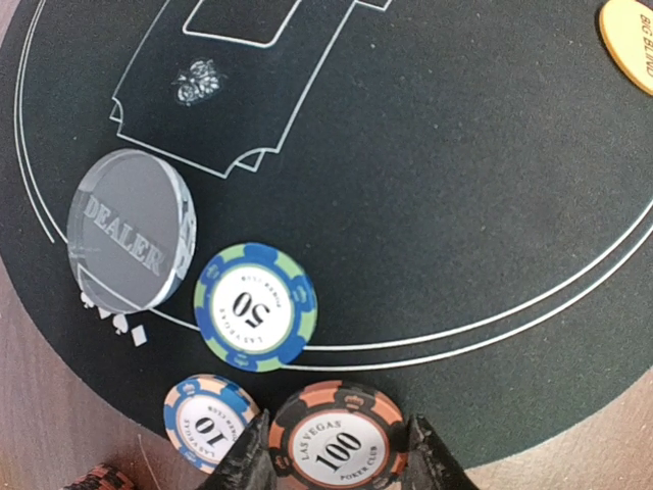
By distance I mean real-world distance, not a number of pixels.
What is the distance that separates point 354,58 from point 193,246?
0.273ft

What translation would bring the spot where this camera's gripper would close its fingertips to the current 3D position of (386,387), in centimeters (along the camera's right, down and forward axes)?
(1.5, -1.1, 1.0)

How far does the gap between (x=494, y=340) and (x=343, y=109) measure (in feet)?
0.29

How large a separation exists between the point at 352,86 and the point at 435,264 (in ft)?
0.21

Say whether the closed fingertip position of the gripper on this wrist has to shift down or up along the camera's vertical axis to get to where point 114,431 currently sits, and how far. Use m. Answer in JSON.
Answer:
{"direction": "down", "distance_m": 0.028}

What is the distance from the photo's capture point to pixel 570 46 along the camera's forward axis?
0.300 ft

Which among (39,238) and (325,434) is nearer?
(325,434)

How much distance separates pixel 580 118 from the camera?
0.302 ft

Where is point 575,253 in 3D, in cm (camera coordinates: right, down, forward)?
(7.8, -0.1, 9.4)

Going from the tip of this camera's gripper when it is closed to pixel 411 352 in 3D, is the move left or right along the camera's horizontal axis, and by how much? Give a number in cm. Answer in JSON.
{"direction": "right", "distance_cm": 2.2}

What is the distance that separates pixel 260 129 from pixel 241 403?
9.1 centimetres

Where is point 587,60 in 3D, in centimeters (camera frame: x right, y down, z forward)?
(9.4, -7.3, 9.1)

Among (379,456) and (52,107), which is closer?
(379,456)

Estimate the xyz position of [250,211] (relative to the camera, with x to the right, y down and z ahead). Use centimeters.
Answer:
(-2.7, -1.4, 10.8)

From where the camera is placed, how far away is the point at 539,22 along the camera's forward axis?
9.3cm

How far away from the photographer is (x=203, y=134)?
11.0cm

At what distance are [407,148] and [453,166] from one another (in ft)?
0.05

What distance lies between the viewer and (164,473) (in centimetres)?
11.8

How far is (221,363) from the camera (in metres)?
0.11

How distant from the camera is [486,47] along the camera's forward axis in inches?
3.80

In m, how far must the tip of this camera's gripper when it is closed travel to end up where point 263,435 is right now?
0.02

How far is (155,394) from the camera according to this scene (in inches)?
4.52

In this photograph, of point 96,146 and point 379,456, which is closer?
point 379,456

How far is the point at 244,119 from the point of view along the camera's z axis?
0.355 feet

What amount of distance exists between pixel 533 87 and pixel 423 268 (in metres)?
0.07
